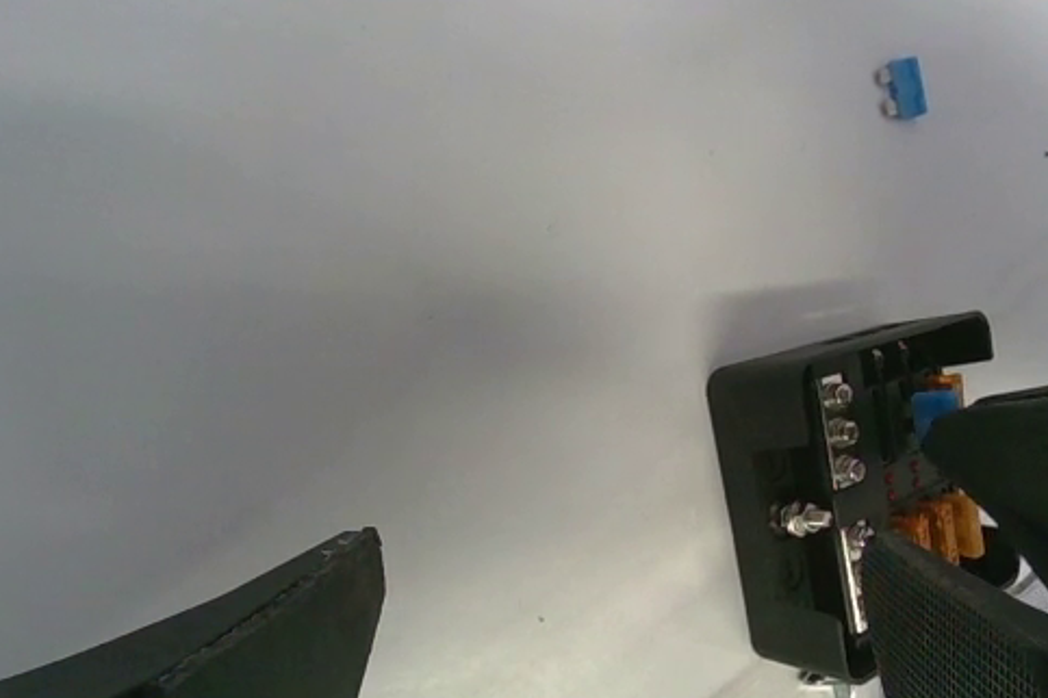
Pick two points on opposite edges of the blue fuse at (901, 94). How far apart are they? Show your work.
Physical size ≈ 1.9 cm
Edge pixels: (895, 62), (907, 119)
Apparent size = √((907 - 895)² + (119 - 62)²) = 58 px
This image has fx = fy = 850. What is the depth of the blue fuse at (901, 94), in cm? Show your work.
Depth = focal length × physical size / apparent size = 850 × 1.9 / 58 = 27.8 cm
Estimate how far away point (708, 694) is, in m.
0.23
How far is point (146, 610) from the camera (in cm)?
15.0
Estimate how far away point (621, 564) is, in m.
0.21
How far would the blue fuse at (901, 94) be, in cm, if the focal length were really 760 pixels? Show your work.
Depth = focal length × physical size / apparent size = 760 × 1.9 / 58 = 24.9 cm
